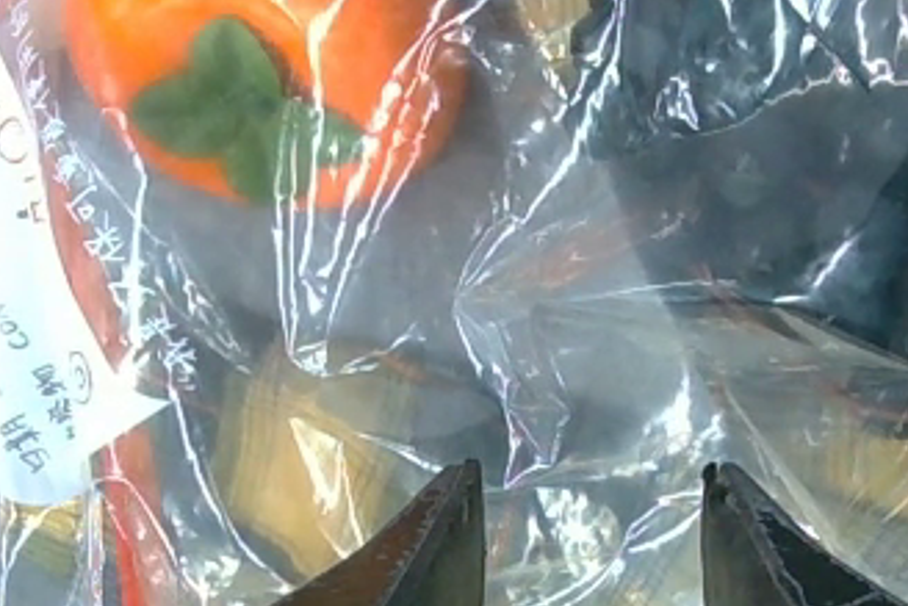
Suppose the orange fruit at (258,34) is to be moved into the white label at (51,338)'s column of the photo. Is the needed shift toward the left? Answer: yes
Should a stitched panorama frame go on the left or right edge to reveal more space on the side of the gripper opposite the orange fruit at (258,34)? Answer: right
